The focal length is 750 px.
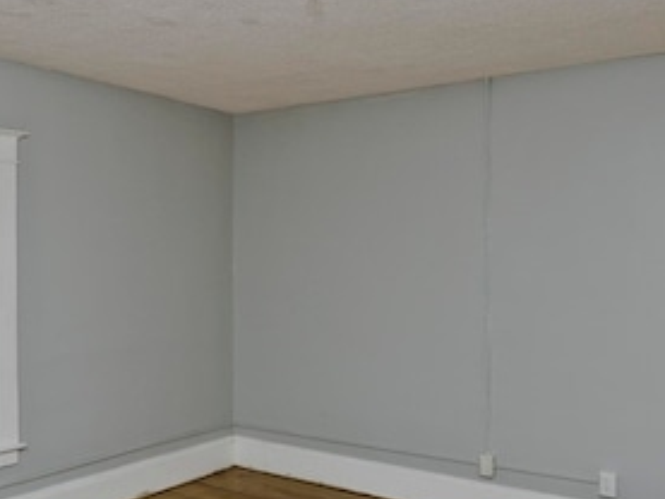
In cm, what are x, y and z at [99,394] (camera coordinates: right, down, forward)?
(-139, 87, 427)

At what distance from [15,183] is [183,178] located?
138 centimetres

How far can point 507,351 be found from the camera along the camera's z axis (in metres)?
4.39

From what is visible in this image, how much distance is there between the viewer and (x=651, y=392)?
13.2 feet

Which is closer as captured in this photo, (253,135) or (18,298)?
(18,298)

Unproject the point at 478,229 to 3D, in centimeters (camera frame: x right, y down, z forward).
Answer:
(82, -11, 449)

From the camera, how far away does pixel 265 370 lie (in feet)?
17.2

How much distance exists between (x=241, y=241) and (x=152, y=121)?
1.13 m

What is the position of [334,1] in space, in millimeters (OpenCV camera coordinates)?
(-6, -983, 3020)

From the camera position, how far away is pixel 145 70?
404 cm

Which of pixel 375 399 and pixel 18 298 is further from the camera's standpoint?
pixel 375 399

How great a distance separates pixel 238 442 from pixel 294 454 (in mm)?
471

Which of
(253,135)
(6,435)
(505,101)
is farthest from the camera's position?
(253,135)

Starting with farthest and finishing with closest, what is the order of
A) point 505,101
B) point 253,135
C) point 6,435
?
point 253,135, point 505,101, point 6,435

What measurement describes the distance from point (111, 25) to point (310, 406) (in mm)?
2878

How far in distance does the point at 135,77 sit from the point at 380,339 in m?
2.20

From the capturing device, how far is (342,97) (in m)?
4.85

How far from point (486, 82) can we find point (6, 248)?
2.83 m

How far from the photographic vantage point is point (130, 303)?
14.8ft

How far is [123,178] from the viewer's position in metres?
4.48

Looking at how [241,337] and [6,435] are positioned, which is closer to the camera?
[6,435]

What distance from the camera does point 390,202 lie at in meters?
4.79

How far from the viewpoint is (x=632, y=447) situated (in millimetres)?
4043
